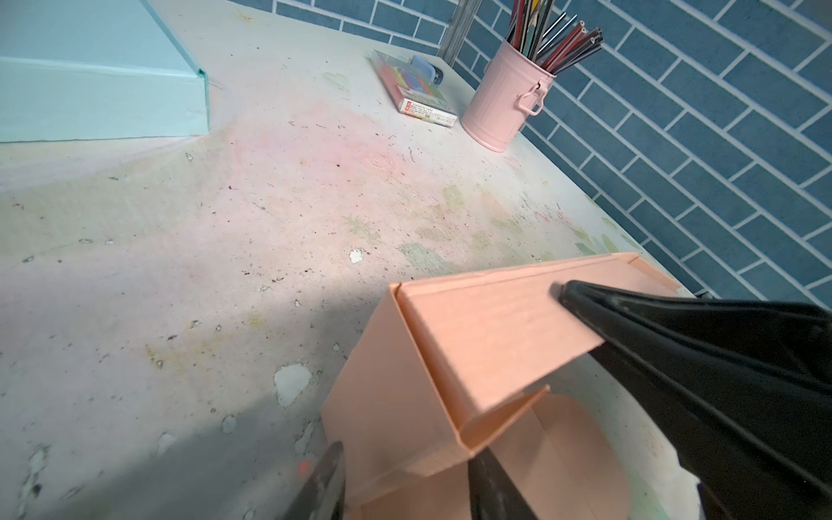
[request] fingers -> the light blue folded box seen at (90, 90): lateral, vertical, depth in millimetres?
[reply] 184 mm left, 107 mm up, 144 mm forward.
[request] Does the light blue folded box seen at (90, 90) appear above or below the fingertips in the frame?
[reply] Above.
